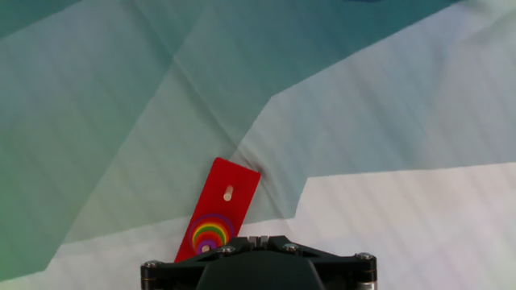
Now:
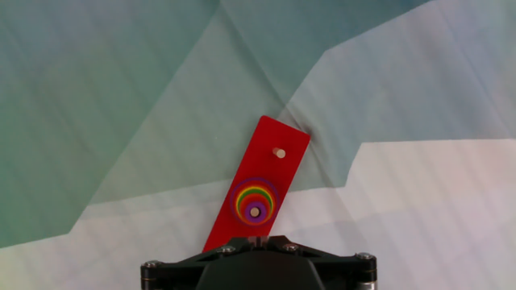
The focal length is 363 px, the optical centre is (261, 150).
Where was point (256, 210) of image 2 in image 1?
[207, 249]
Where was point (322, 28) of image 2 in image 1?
[267, 76]
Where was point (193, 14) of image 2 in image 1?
[150, 68]
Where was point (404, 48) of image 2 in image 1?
[342, 91]
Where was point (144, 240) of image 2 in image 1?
[114, 274]
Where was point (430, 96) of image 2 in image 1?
[367, 133]
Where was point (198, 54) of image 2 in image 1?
[156, 103]
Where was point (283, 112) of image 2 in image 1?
[235, 153]
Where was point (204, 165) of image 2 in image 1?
[165, 203]
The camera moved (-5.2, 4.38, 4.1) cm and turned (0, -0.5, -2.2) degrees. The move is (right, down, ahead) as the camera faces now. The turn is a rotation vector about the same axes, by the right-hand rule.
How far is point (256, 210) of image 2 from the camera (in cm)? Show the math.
In image 1: (207, 249)
Lens distortion: small
With the camera's turn undone = (207, 249) rotated by (0, 0.5, 2.2) degrees = (206, 247)
Disparity in x = 206 - 256 = -50 px
Pixels from centre = 206 - 261 = -55 px
Depth = (focal length * move right - pixels from centre * move ahead) / disparity = (363 * (-5.2) - (-55) * 4.1) / (-50) = (-1887.6 - (-225.5)) / (-50) = -1662.1 / (-50) = 33.2 cm
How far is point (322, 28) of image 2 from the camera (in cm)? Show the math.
In image 1: (267, 76)
Lens distortion: small
With the camera's turn undone = (267, 76) rotated by (0, 0.5, 2.2) degrees = (273, 76)
Disparity in x = 273 - 322 = -49 px
Pixels from centre = 273 - 261 = 12 px
Depth = (focal length * move right - pixels from centre * move ahead) / disparity = (363 * (-5.2) - 12 * 4.1) / (-49) = (-1887.6 - 49.2) / (-49) = -1936.8 / (-49) = 39.5 cm
